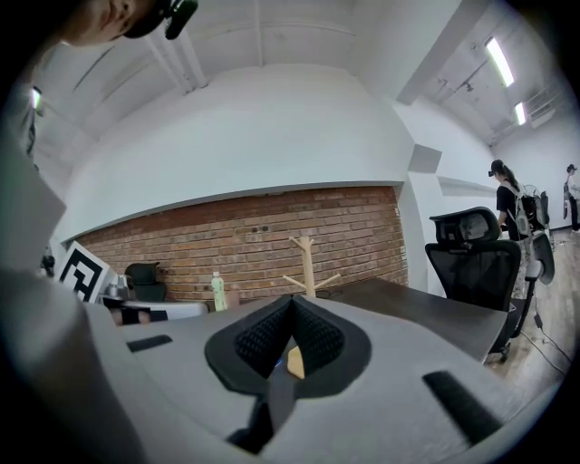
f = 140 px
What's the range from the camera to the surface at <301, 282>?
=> ~84.3 centimetres
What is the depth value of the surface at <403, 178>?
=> ~83.4 centimetres
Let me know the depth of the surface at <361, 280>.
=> ~85.6 centimetres
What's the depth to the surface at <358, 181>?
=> ~82.9 centimetres
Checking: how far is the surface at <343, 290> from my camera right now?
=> ~75.4 centimetres
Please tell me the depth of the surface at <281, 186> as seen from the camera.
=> ~80.0 centimetres
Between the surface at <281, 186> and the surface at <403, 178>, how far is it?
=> ~92.8 centimetres
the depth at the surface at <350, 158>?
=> ~83.5 centimetres
